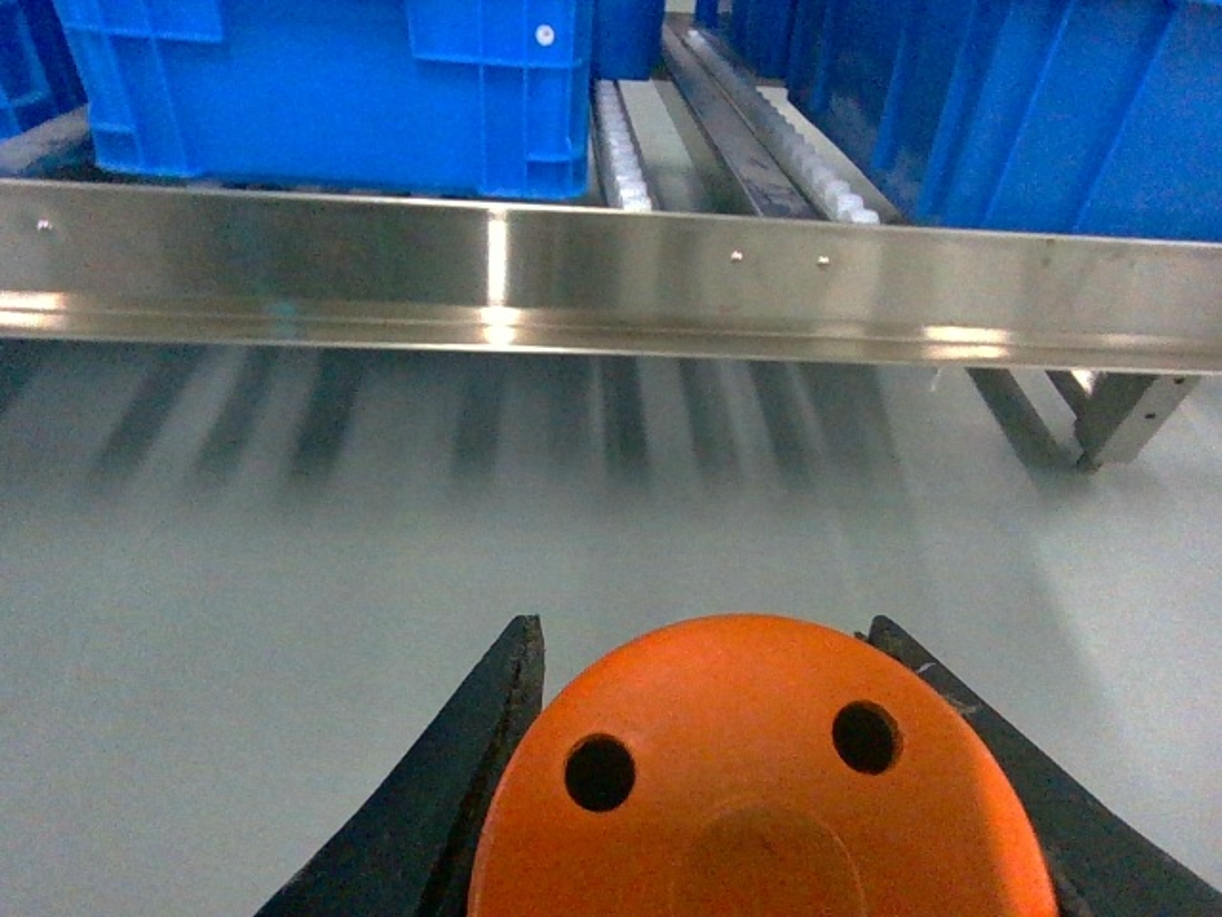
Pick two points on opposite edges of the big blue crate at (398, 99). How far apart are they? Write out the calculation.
Real span: about 31.6 cm
Opposite edges: (90, 99), (587, 99)
Apparent span = 587 - 90 = 497 px
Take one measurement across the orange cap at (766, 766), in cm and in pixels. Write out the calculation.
Real span: about 4.4 cm
Opposite edges: (510, 766), (997, 766)
Apparent span = 997 - 510 = 487 px
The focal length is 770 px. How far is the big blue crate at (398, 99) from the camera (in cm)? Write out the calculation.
Depth = focal length * real span / apparent span = 770 * 31.6 / 497 = 49.0 cm
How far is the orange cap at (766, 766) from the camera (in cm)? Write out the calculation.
Depth = focal length * real span / apparent span = 770 * 4.4 / 487 = 7.0 cm
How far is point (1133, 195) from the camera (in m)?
0.549
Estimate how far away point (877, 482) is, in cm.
88.5
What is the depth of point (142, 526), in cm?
75.3
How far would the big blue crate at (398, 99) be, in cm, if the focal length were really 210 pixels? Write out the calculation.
Depth = focal length * real span / apparent span = 210 * 31.6 / 497 = 13.4 cm
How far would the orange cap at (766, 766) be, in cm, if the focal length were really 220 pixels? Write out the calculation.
Depth = focal length * real span / apparent span = 220 * 4.4 / 487 = 2.0 cm
